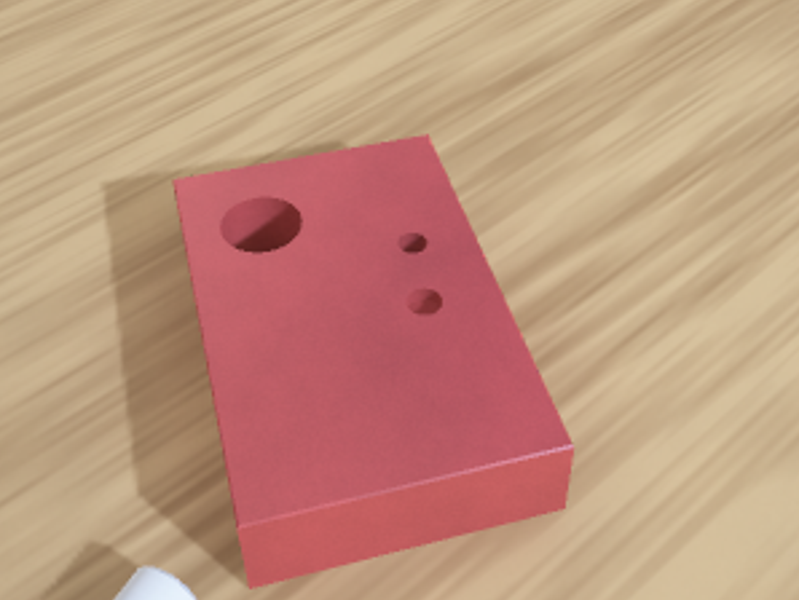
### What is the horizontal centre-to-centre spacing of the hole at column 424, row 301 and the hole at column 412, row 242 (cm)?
2 centimetres

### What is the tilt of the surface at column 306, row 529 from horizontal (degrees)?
90°

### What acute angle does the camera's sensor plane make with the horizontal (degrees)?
43°

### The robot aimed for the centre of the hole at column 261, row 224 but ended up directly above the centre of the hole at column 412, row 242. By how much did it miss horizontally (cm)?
4 centimetres

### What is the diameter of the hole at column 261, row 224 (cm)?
2 centimetres

